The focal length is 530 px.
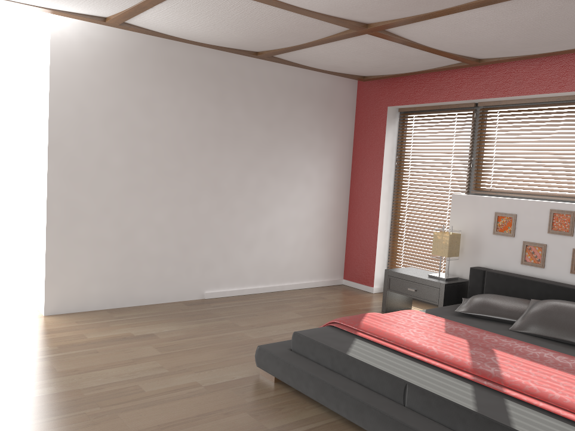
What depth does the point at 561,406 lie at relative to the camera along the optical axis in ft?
7.78

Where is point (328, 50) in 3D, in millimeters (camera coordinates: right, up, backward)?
(347, 1391, -4475)

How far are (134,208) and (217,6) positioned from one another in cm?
204

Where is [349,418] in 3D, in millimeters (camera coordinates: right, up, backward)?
(320, -1049, -2727)

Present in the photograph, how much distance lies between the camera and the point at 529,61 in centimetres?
461

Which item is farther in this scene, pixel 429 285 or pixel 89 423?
pixel 429 285

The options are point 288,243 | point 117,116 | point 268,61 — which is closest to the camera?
point 117,116

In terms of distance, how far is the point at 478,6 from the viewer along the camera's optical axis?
318 centimetres

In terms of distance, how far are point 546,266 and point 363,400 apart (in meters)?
2.51

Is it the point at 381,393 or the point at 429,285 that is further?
the point at 429,285

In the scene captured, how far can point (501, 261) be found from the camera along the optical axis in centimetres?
470

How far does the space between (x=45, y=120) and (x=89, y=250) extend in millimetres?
1138

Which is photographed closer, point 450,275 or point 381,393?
point 381,393

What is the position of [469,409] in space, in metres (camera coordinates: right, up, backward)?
(0.81, -0.86, -2.35)

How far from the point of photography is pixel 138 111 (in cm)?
468

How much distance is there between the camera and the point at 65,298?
4459 millimetres

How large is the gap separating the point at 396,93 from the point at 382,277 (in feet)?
6.79

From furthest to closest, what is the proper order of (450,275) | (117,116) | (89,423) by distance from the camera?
(450,275)
(117,116)
(89,423)

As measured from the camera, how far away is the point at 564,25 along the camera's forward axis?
3389 mm

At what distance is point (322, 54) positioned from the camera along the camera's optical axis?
4603mm

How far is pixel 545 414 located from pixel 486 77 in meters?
3.44

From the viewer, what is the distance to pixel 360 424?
105 inches

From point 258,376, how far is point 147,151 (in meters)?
2.38
